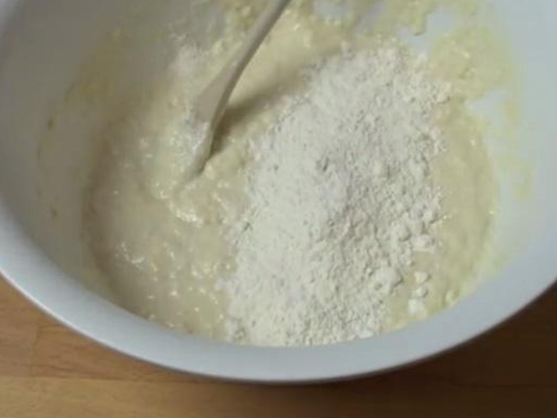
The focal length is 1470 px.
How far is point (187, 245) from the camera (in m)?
0.68
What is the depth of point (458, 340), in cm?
56.7
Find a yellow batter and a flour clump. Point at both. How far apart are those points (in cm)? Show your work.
Yellow batter: at (185, 207), depth: about 69.1 cm
Flour clump: at (337, 203), depth: about 67.5 cm
Offset in the image plane: about 7.1 cm
Depth offset = 69.1 - 67.5 = 1.6 cm
Straight-line distance = sqrt(offset in the image plane^2 + depth offset^2) = sqrt(7.1^2 + 1.6^2) = 7.3 cm
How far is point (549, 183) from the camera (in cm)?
64.2
